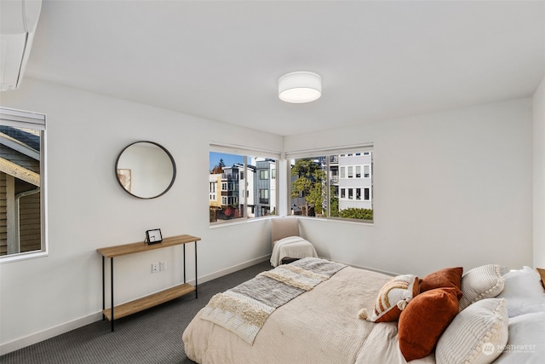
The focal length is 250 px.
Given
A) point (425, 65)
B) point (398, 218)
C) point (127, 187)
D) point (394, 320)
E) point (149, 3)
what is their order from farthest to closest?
1. point (398, 218)
2. point (127, 187)
3. point (425, 65)
4. point (394, 320)
5. point (149, 3)

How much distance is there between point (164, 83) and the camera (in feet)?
8.10

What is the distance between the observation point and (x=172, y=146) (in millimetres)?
3369

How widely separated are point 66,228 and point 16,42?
70.3 inches

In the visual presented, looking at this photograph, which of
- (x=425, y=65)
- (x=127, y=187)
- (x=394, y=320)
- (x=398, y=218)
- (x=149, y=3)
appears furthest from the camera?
(x=398, y=218)

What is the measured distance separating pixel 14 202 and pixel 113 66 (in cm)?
164

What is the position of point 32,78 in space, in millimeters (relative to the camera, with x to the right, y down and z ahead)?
(-2213, -951, 2320)

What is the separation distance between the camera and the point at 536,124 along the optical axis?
2.66 meters

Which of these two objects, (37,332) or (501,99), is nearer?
(37,332)

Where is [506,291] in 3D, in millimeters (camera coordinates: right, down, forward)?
(1473, 687, 1584)

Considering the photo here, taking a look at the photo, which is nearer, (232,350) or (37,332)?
(232,350)

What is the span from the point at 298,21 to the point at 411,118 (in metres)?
2.80

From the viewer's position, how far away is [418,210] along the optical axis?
11.8 feet

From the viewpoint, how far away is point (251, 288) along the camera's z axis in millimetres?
2262

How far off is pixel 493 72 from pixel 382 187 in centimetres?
202

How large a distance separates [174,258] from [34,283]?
137cm

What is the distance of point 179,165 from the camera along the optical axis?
11.3 ft

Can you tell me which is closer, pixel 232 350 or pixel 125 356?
pixel 232 350

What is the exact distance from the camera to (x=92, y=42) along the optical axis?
1749mm

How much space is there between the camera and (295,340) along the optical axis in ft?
5.28

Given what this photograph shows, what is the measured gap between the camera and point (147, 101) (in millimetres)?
2971

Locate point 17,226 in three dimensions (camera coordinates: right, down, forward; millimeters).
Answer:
(-2414, 419, 2379)

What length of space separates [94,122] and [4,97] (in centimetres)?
66
